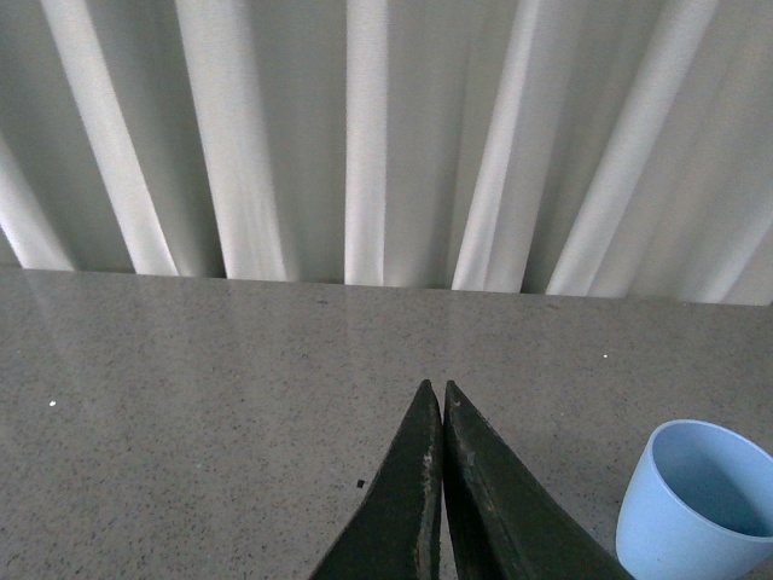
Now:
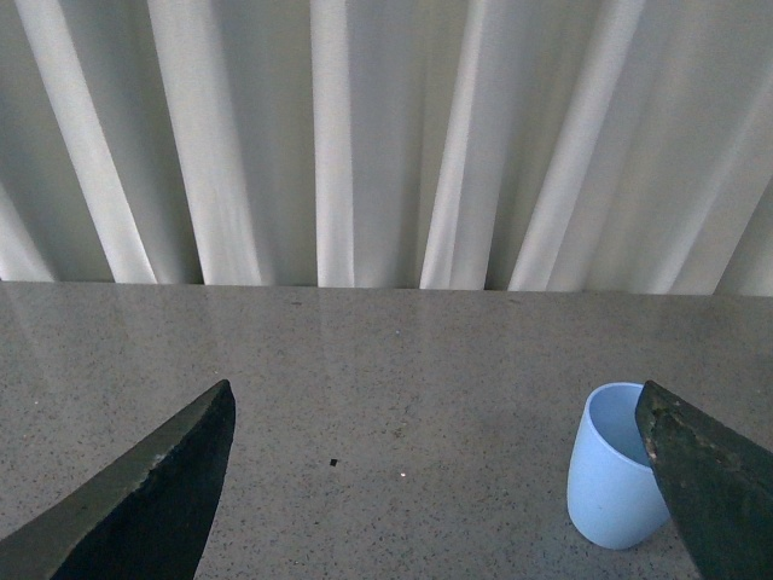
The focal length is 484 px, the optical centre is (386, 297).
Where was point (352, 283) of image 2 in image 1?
[380, 281]
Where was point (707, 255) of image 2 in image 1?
[768, 264]
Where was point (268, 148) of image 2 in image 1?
[297, 137]
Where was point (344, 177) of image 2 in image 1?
[377, 170]
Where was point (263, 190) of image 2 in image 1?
[291, 182]
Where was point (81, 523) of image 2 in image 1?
on the gripper
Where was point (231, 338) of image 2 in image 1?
[253, 339]
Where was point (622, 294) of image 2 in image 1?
[669, 302]
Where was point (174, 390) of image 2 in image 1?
[194, 395]
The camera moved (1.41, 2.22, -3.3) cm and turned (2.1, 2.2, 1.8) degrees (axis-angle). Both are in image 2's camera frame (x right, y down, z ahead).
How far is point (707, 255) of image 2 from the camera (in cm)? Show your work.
Match in image 1: (768, 264)
Lens distortion: small
With the camera's turn undone = (768, 264) rotated by (-2.1, -2.2, -1.8) degrees = (737, 271)
Parallax in x = 737 - 707 = 30 px
Pixels from centre = 737 - 386 = 351 px
Depth = (focal length · move right - pixels from centre · move ahead) / parallax = (484 · 1.41 - 351 · (-3.3)) / 30 = (682.44 - (-1158.3)) / 30 = 1840.74 / 30 = 61.4 cm
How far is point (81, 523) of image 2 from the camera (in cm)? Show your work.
Match in image 1: it moves with the camera, so can't triangulate
Depth by eye ≈ 6.2 cm
